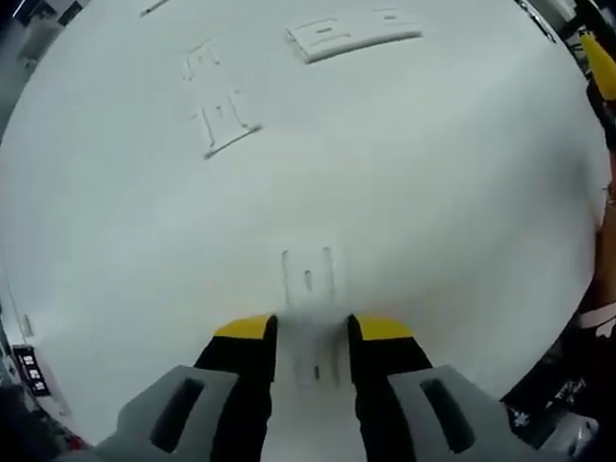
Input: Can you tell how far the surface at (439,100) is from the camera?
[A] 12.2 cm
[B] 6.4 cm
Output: A
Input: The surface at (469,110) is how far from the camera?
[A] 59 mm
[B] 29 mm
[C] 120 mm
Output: C
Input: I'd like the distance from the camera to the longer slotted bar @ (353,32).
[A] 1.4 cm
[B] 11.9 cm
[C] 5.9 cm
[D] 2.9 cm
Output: B
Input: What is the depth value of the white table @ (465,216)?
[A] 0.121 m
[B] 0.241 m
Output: A
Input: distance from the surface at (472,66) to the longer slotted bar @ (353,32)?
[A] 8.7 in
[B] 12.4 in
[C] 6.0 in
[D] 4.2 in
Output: D
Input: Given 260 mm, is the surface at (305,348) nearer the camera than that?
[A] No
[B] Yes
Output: B
